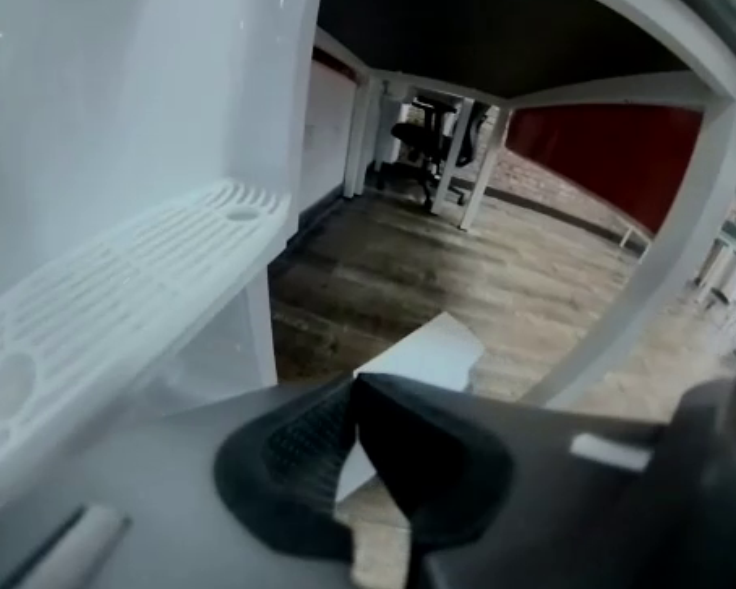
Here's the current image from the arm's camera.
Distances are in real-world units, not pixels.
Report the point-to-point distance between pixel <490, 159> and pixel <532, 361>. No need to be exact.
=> about 952 mm
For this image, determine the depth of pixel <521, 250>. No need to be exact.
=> about 1259 mm
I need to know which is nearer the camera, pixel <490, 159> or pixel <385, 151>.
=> pixel <490, 159>
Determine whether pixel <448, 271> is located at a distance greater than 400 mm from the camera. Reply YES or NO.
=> YES
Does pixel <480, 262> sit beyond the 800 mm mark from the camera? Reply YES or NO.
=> YES
